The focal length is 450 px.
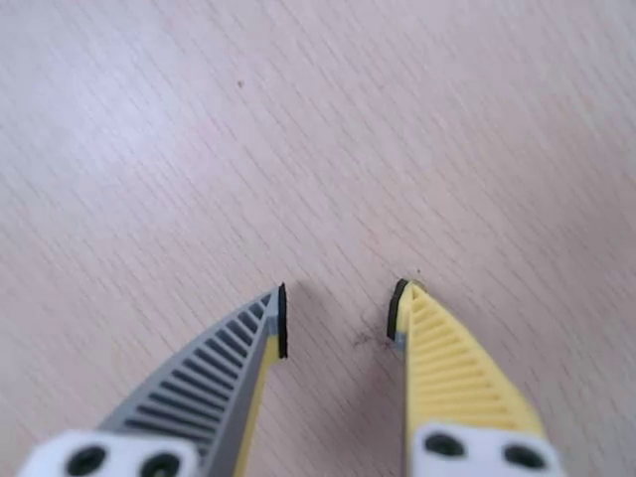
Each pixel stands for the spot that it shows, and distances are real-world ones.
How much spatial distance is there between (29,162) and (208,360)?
7.7cm

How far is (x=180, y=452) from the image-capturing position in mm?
69

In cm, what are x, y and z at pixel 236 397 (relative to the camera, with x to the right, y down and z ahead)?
(-1.3, 3.1, 8.6)

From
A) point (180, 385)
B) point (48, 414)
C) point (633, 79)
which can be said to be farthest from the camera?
point (48, 414)

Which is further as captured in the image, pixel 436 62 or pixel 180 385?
pixel 436 62

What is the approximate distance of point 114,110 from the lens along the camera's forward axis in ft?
0.397

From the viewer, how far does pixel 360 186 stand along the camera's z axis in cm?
12.1

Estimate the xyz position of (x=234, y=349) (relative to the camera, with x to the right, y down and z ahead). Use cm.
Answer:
(-1.7, 2.6, 10.2)

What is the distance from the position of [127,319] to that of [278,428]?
0.178 ft

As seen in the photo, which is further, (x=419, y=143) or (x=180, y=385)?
(x=419, y=143)

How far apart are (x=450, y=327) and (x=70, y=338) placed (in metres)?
0.106

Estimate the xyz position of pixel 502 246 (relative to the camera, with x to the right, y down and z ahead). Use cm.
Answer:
(5.3, 0.4, 12.2)

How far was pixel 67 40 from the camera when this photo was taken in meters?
0.118

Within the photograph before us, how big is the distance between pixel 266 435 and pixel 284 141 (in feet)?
0.281

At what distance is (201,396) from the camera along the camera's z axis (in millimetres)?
85

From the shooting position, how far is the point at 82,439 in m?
0.071

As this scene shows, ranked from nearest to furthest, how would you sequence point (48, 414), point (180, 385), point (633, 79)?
point (180, 385) → point (633, 79) → point (48, 414)

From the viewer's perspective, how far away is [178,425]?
78 millimetres

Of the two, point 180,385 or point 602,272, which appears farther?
point 602,272

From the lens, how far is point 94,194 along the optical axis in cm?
12.5

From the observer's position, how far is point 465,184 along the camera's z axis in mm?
120

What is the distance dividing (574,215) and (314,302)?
0.240 ft

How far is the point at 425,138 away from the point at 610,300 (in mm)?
67
